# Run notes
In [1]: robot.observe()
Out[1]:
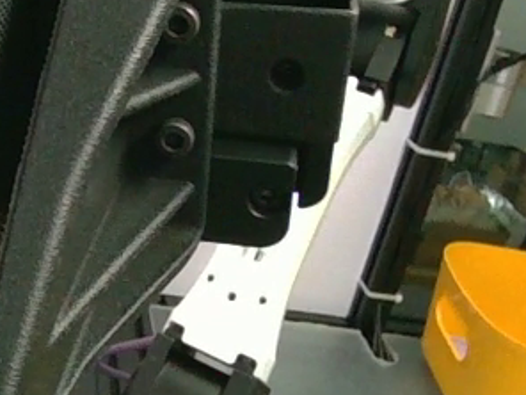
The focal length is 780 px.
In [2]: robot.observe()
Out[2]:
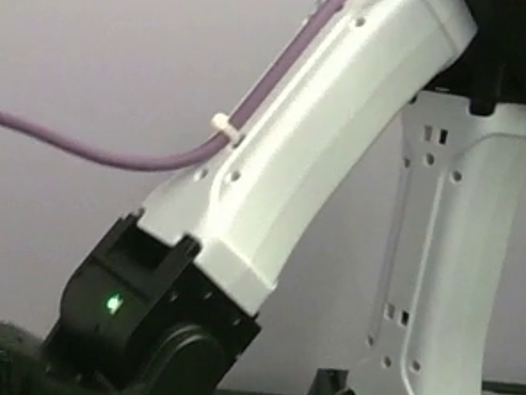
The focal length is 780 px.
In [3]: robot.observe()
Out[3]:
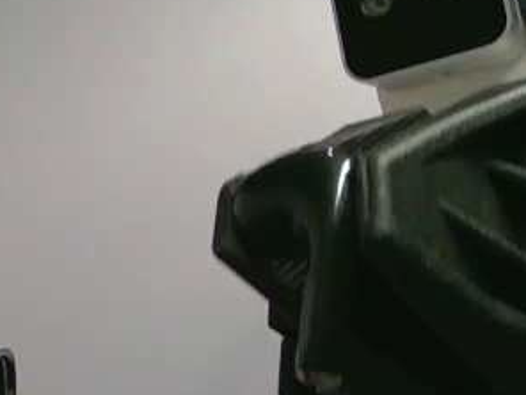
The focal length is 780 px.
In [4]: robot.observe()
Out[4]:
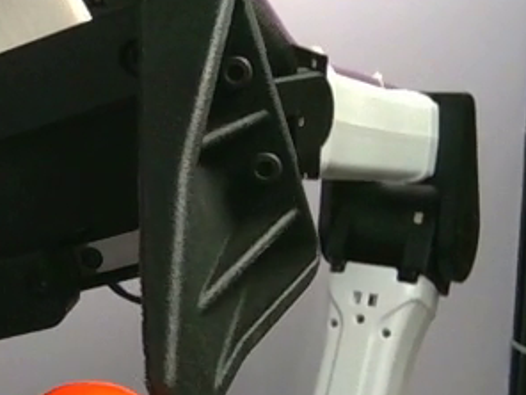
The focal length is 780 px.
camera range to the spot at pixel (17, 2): 18.8 centimeters
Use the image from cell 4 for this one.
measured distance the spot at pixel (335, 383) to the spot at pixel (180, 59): 40.5 centimeters
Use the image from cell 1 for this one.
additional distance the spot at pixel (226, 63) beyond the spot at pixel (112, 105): 3.7 centimeters
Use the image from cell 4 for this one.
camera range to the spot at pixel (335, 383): 51.8 centimeters
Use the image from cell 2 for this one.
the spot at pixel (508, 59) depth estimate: 40.5 centimeters
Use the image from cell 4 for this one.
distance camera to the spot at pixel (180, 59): 14.4 centimeters
